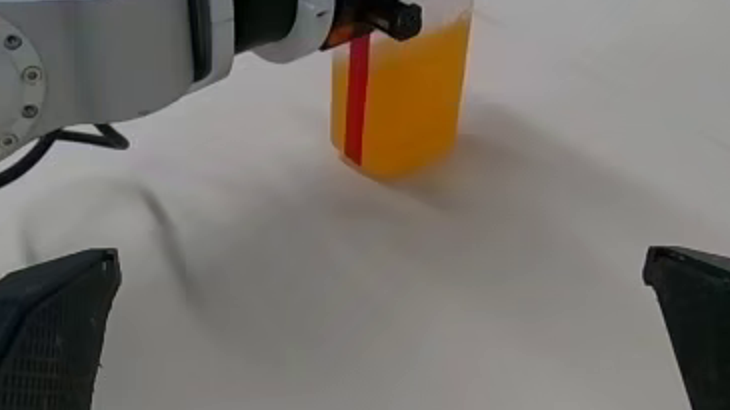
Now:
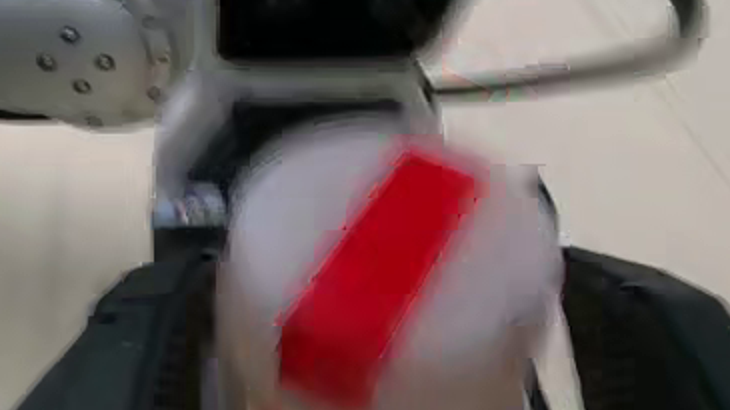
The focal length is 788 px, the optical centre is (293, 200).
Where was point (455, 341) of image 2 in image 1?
moved
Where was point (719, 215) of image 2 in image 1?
[626, 118]
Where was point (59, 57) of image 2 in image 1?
out of view
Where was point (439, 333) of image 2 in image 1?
moved
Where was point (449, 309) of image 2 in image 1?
moved
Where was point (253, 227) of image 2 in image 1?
moved
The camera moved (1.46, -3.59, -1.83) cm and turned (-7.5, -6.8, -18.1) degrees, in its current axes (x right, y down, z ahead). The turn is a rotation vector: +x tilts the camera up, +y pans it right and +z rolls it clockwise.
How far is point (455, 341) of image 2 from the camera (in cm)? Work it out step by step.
Match in image 1: it moved, so can't triangulate
Depth: about 8.1 cm
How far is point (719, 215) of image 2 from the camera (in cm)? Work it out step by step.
Match in image 1: (626, 118)
Lens distortion: small
With the camera's turn undone = (626, 118) rotated by (7.5, 6.8, 18.1) degrees = (774, 137)
Shift in y = 137 - 215 = -78 px
Pixels from centre = 137 - 200 = -63 px
Depth = (focal length * move down - pixels from centre * move ahead) / shift = (788 * (-3.59) - (-63) * (-1.83)) / (-78) = (-2828.92 - 115.29) / (-78) = -2944.21 / (-78) = 37.7 cm
